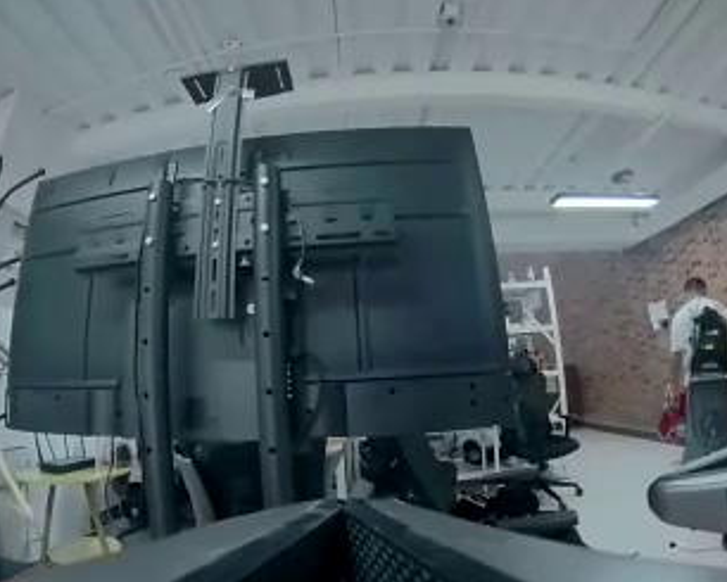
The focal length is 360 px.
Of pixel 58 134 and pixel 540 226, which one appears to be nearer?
pixel 58 134

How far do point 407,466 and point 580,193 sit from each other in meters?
2.847

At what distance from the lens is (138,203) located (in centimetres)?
71.0

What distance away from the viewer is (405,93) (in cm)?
202.2

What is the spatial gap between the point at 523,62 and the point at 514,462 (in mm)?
2844

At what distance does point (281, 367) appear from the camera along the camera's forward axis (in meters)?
0.524

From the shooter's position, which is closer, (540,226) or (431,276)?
(431,276)

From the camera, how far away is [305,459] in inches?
37.64

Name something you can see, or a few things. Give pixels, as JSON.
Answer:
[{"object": "tall black screen stand", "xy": [286, 288]}]

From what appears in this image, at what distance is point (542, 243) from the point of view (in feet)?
12.491

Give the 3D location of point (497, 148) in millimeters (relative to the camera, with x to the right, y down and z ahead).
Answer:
(1106, -1193, 2827)

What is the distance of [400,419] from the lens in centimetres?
58.3

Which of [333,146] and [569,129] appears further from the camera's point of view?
[569,129]

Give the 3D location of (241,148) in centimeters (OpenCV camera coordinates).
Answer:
(-23.4, -28.2, 66.1)

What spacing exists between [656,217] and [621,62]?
247.6cm

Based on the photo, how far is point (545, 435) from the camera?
240.0 cm

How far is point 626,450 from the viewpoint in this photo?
3.098 m

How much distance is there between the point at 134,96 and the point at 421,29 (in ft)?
5.833
